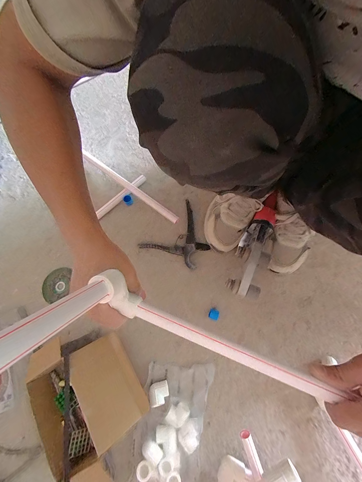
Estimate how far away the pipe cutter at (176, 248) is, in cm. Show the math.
Opposite edges: (138, 247), (188, 200)
True span parallel to the image plane ~ 18.6 cm
Apparent span = sqrt((188 - 138)**2 + (247 - 200)**2) = 69 px
Focal length ~ 210 px
Depth = focal length * true span / apparent span = 210 * 18.6 / 69 = 56.6 cm
